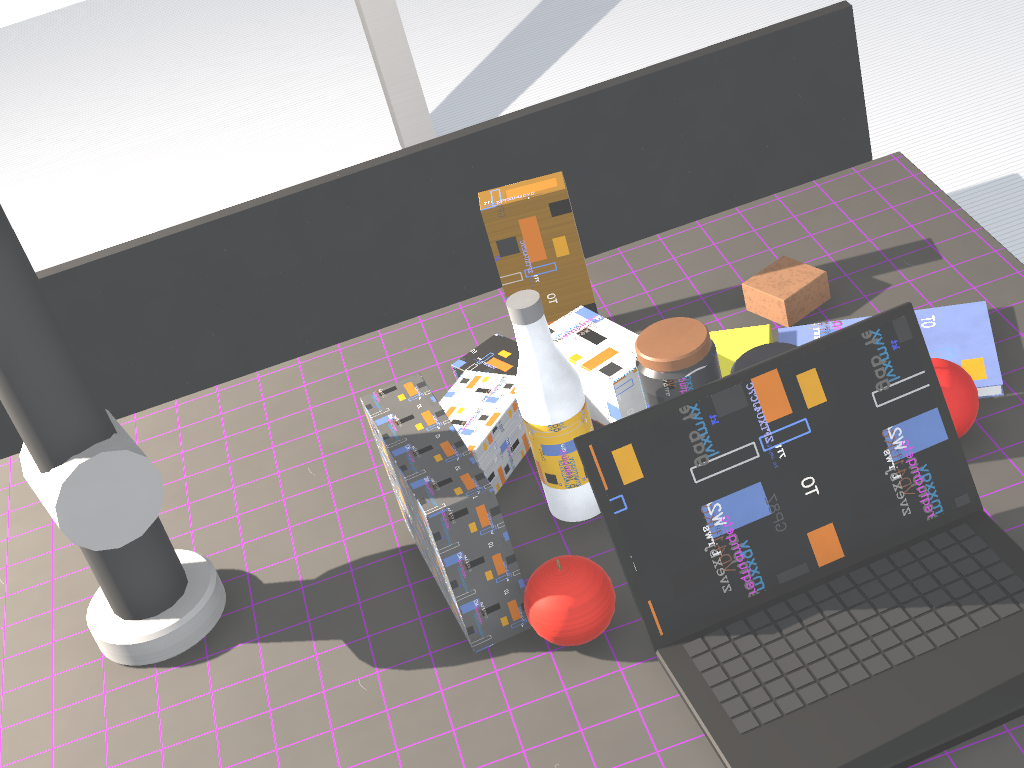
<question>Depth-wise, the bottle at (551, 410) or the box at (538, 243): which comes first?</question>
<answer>The bottle</answer>
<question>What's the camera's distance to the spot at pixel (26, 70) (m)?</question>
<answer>About 5.26 m</answer>
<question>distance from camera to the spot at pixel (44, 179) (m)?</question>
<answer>About 4.51 m</answer>
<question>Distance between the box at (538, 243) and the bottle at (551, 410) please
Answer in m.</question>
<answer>About 0.29 m</answer>
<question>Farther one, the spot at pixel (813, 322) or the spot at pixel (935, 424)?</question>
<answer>The spot at pixel (813, 322)</answer>
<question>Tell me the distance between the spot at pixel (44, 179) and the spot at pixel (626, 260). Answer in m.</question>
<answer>About 3.02 m</answer>
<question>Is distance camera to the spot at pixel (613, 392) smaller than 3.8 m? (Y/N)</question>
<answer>Y</answer>
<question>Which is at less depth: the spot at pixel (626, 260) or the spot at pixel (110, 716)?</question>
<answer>The spot at pixel (110, 716)</answer>
